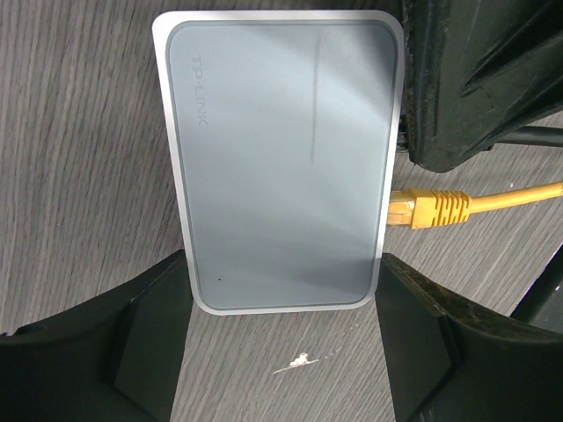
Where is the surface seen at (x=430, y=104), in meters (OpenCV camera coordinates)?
(0.039, -0.028, 0.098)

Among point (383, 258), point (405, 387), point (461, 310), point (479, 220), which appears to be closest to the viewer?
point (461, 310)

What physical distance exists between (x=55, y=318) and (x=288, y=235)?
0.235 feet

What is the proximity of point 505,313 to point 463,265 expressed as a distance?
0.05 metres

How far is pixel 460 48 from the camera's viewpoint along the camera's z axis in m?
0.08

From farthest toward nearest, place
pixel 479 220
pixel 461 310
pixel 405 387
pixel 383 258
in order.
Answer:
pixel 479 220
pixel 383 258
pixel 405 387
pixel 461 310

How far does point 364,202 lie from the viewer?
0.13 meters

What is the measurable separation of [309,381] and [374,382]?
3.7 centimetres

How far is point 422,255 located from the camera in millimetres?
174

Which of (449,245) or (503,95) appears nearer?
(503,95)

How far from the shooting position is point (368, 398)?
21.0cm

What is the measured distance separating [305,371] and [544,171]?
0.15 meters

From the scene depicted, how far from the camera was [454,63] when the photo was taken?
0.09m

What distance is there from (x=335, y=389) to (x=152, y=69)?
178 millimetres

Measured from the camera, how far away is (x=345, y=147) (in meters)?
0.12

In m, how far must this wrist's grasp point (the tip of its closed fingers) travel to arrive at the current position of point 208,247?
0.03

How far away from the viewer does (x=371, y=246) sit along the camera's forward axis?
0.13 meters

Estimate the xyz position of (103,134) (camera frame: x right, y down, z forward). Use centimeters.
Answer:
(-6.2, -2.7, 13.4)

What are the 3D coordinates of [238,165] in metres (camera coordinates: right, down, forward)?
(-0.013, -0.014, 0.119)

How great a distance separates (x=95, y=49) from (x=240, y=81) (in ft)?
0.17

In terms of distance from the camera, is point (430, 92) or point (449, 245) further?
point (449, 245)

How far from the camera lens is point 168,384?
0.12 m

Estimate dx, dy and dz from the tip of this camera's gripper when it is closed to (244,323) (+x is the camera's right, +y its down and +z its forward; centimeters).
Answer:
(-1.7, 3.3, 2.7)

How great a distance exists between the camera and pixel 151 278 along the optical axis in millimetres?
112

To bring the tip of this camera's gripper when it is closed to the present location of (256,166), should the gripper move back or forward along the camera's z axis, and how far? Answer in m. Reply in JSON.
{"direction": "back", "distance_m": 0.030}

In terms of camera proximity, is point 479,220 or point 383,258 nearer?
point 383,258

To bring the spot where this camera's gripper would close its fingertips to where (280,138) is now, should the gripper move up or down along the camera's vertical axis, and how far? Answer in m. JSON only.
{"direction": "up", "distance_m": 0.041}
